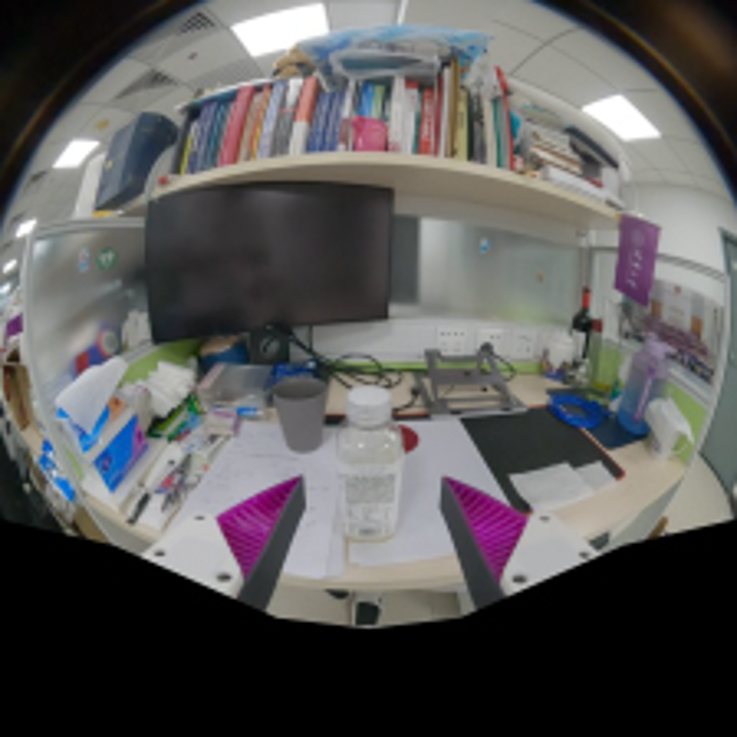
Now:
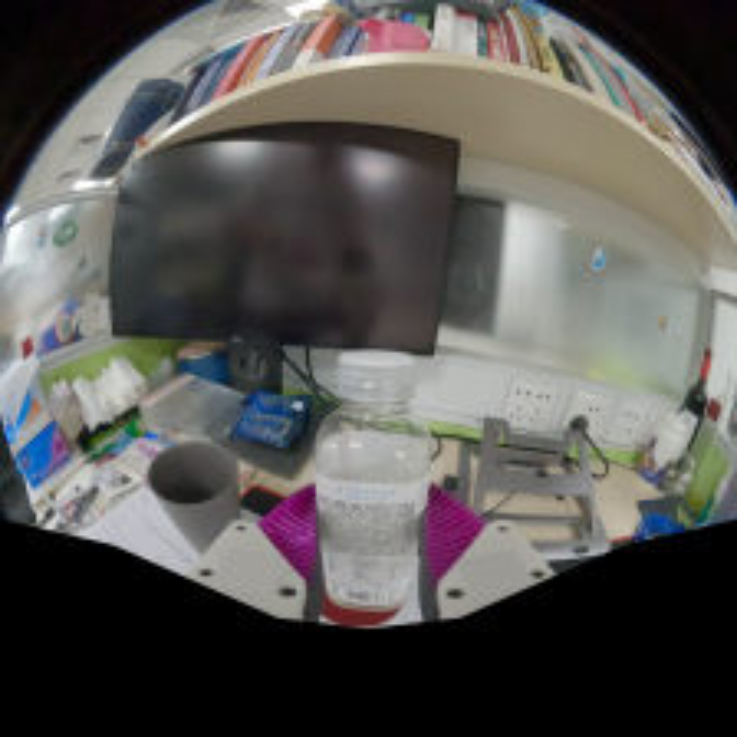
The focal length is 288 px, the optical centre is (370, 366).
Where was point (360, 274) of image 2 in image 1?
[341, 277]
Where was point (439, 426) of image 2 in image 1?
[396, 364]
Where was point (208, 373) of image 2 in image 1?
[234, 358]
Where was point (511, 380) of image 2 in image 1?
[436, 327]
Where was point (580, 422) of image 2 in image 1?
[487, 346]
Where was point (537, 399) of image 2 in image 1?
[455, 336]
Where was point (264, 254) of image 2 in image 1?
[281, 271]
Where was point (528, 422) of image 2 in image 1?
[452, 351]
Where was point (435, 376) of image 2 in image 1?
[389, 333]
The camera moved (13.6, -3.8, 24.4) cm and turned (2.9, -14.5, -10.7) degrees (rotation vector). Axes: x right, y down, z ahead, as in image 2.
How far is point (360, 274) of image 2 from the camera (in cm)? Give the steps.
In image 1: (341, 277)
Lens distortion: small
Without the rotation = (341, 277) rotated by (-2.9, 14.5, 10.7) degrees = (430, 295)
Disparity in x = 430 - 360 = 70 px
Pixels from centre = 430 - 370 = 60 px
Depth = (focal length · move right - pixels from centre · move ahead) / disparity = (288 · 13.6 - 60 · 24.4) / 70 = (3916.8 - 1464) / 70 = 2452.8 / 70 = 35.0 cm
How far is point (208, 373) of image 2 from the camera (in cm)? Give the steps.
In image 1: (234, 358)
Lens distortion: too large to triangulate
Depth by eye ≈ 46.3 cm
